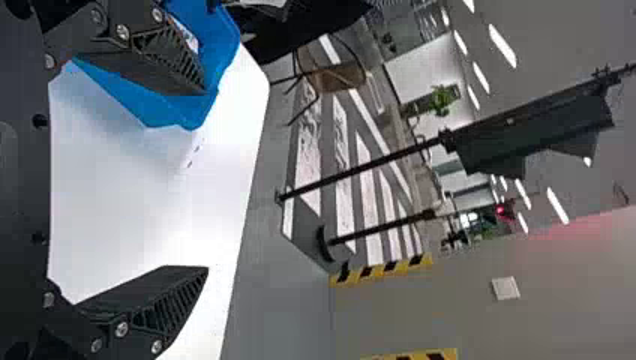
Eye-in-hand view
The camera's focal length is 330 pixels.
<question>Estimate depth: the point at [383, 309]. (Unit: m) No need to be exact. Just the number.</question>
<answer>2.2</answer>
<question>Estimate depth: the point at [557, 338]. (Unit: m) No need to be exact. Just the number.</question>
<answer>1.7</answer>
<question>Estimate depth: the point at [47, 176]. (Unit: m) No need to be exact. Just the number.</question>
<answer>0.1</answer>
